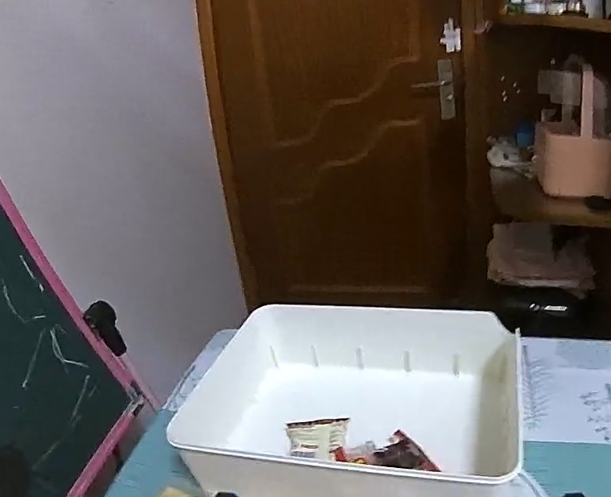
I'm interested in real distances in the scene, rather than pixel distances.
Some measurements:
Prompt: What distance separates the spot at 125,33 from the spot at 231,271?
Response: That's roughly 1.0 m.

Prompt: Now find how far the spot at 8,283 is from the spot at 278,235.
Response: About 1.2 m apart.

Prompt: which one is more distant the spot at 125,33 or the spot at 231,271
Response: The spot at 231,271 is more distant.

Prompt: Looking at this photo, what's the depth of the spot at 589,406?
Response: Looks like 0.5 m.

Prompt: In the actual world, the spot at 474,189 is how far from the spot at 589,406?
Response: Estimated: 1.1 m.

